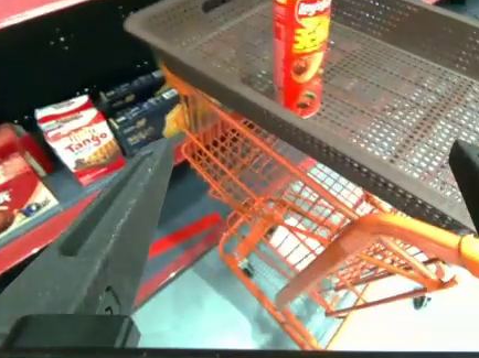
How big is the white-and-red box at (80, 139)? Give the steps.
True span ≈ 15.7 cm
Endpoints: (62, 103), (100, 178)
Span in pixels = √((100 − 62)² + (178 − 103)²) = 84 px
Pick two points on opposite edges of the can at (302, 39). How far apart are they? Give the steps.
True span ≈ 6.0 cm
Endpoints: (274, 39), (328, 39)
Span in pixels = 328 − 274 = 54 px
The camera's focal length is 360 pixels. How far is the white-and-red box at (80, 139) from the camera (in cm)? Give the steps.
Depth = focal length × true span / span in pixels = 360 × 15.7 / 84 = 67.3 cm
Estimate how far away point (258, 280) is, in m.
1.081
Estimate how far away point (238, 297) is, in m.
1.062
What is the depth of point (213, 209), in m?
1.173
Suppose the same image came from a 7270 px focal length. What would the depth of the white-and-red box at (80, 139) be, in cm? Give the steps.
Depth = focal length × true span / span in pixels = 7270 × 15.7 / 84 = 1358.8 cm
